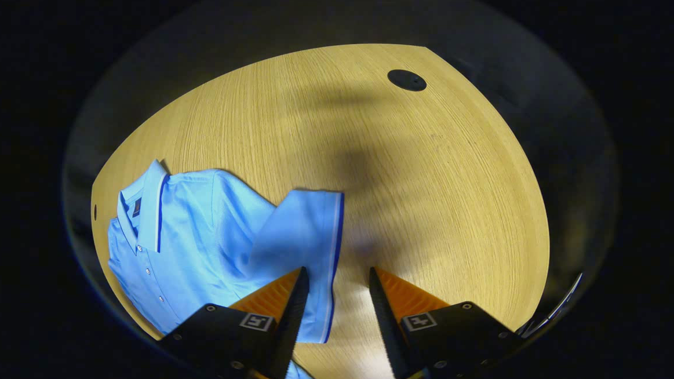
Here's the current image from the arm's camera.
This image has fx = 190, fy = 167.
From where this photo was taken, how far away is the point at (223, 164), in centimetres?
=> 14.7 cm
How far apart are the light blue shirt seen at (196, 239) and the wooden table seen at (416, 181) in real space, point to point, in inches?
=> 8.1 in
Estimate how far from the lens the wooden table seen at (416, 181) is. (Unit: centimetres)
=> 14.0 cm
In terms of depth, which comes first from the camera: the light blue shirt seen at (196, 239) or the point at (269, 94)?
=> the light blue shirt seen at (196, 239)
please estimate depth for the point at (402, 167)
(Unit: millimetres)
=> 143 mm
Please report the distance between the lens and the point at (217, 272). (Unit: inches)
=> 4.8 in
